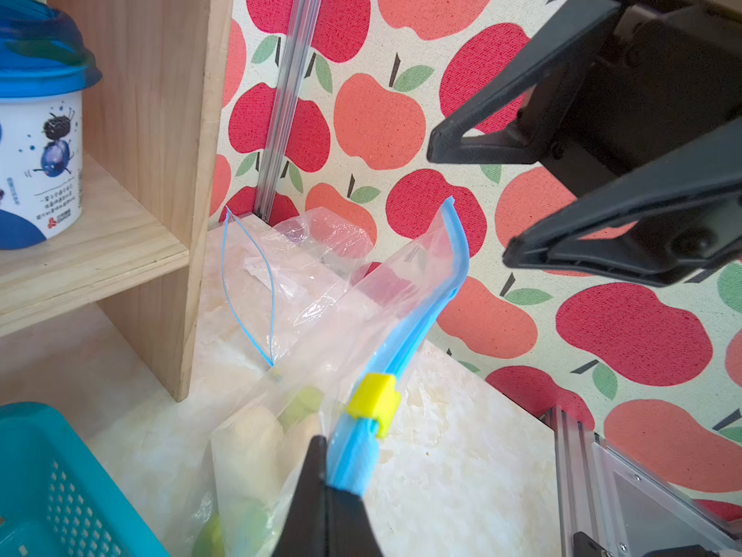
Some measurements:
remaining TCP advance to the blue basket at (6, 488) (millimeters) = 77
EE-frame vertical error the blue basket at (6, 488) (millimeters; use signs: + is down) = 152
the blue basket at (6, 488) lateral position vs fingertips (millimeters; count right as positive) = -240
